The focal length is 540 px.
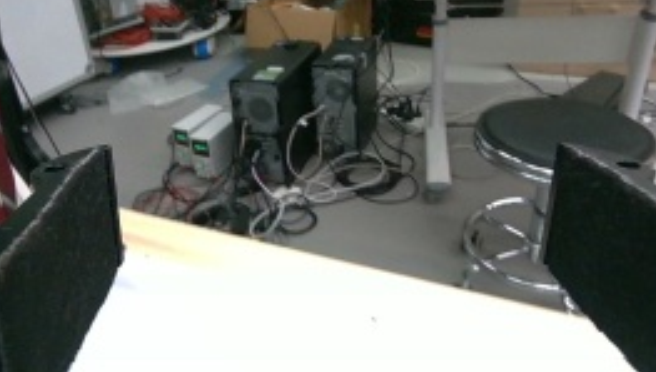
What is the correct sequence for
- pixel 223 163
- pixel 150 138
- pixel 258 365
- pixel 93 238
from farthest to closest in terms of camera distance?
pixel 150 138, pixel 223 163, pixel 258 365, pixel 93 238

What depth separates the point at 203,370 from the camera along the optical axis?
0.351 meters

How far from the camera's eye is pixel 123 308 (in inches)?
15.70

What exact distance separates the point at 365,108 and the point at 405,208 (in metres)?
0.419

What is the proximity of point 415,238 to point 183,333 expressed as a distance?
3.885ft

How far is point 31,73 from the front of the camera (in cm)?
220.5

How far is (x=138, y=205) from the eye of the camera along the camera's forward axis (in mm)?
1711

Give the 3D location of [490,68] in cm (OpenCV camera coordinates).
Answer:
(74.2, -54.5, 256.1)

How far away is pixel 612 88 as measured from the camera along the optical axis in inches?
86.39

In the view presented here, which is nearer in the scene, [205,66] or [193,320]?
[193,320]

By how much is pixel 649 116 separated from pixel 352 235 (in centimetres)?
135.3

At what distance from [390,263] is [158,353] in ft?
3.622

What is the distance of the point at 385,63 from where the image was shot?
2768 millimetres

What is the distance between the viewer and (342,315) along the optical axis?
389 millimetres

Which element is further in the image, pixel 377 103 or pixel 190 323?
pixel 377 103

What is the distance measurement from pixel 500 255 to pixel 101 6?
2607 mm

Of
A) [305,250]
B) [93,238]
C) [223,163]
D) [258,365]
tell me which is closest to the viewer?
[93,238]

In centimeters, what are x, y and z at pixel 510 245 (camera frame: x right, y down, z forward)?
(46.1, 15.1, 144.9)

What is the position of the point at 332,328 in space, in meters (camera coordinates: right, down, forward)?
(0.002, 0.098, 0.381)

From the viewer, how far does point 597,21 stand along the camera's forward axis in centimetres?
173.1

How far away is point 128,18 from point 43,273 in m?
3.140

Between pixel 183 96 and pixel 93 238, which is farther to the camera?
pixel 183 96

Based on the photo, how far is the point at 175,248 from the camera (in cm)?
48.9
